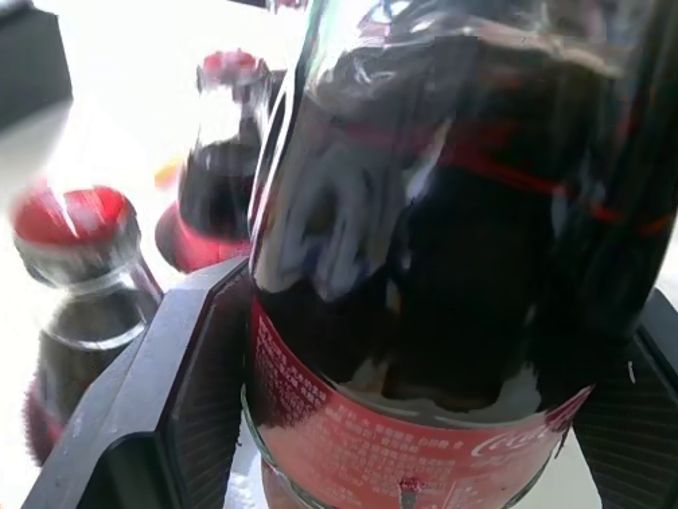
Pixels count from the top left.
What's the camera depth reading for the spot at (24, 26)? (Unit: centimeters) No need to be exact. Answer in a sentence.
Its depth is about 40 cm.
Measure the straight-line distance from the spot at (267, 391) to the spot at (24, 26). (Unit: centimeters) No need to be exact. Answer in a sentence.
It's about 44 cm.
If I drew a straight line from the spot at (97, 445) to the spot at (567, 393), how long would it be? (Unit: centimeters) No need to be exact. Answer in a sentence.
It's about 5 cm.
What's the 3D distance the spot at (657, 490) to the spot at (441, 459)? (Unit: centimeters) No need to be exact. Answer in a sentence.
That's roughly 3 cm.
